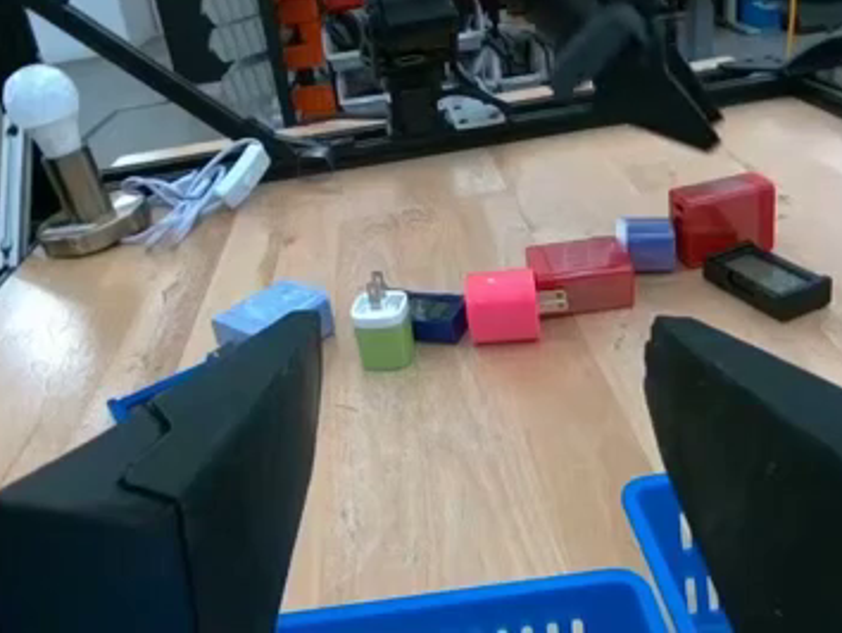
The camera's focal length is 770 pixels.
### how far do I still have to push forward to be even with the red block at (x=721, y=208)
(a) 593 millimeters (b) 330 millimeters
b

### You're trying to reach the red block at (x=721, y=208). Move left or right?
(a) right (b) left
a

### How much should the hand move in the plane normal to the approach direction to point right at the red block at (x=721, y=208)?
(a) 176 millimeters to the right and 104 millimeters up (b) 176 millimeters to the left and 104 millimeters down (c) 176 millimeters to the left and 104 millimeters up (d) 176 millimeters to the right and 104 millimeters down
d

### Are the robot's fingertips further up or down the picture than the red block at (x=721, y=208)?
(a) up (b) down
b

